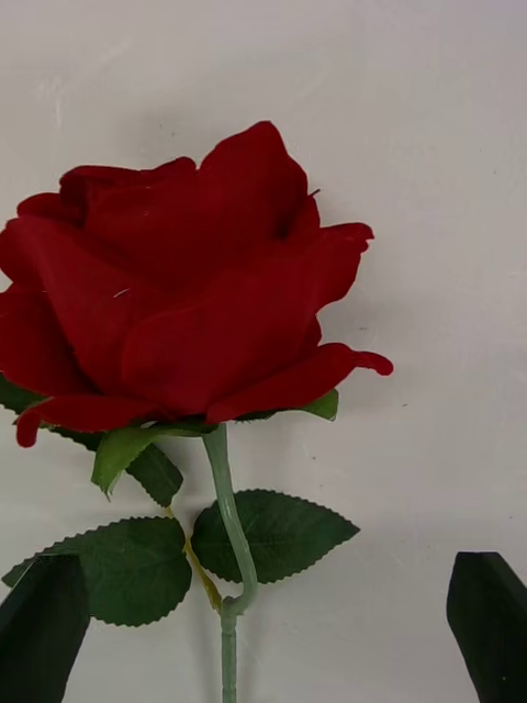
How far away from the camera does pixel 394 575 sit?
0.543 ft

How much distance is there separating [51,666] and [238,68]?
15.7 centimetres

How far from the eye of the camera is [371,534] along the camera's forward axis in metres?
0.162

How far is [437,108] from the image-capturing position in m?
0.131

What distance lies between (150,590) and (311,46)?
19.3 centimetres

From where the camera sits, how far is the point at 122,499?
0.159 meters

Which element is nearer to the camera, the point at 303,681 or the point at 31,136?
the point at 31,136

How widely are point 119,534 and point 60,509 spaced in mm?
24

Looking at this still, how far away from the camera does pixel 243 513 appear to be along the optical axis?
15.9 cm

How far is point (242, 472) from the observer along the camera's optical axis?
0.514 ft

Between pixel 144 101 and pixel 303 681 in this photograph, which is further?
pixel 303 681

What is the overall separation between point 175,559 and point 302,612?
55 mm

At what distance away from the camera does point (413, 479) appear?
15.7cm

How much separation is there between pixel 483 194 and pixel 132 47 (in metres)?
0.117

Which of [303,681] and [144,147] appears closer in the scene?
[144,147]

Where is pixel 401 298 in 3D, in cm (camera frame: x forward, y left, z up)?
(14.3, -4.8, 1.8)

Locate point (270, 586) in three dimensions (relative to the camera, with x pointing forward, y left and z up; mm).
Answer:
(167, -5, -91)

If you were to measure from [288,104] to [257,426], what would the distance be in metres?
0.105

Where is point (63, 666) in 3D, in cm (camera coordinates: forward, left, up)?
(8.6, 3.9, -6.3)

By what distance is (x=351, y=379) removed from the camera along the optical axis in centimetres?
14.9

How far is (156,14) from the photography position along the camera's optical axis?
0.414 ft
